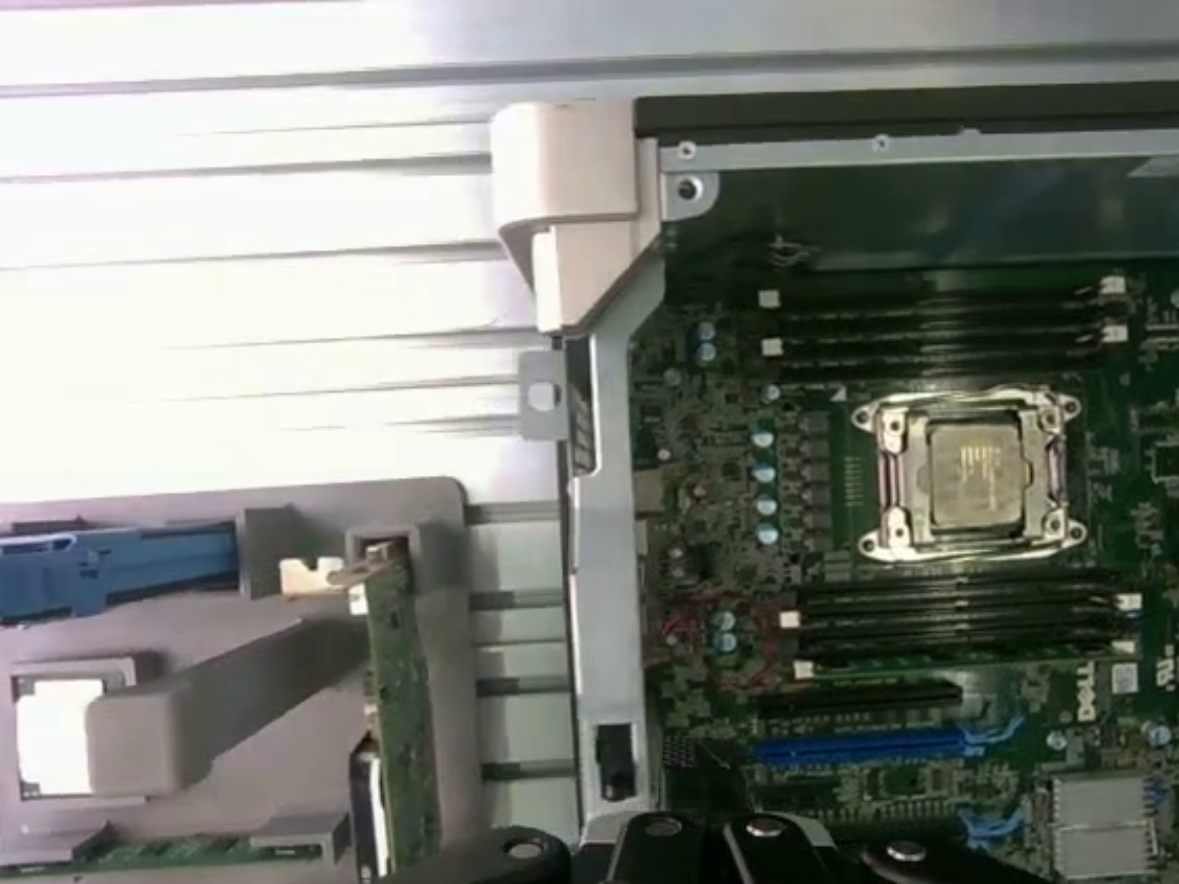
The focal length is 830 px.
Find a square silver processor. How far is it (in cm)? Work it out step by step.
Position in the image: (971, 460)
Endpoints: (879, 479), (1065, 470)
Size in the image = sqrt((1065 - 879)^2 + (479 - 470)^2) = 186 px
Physical size: about 8.2 cm
Distance = focal length * physical size / size in the image = 830 * 8.2 / 186 = 36.6 cm
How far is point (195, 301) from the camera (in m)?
0.372
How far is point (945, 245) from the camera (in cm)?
32.9
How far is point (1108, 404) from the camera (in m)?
0.362
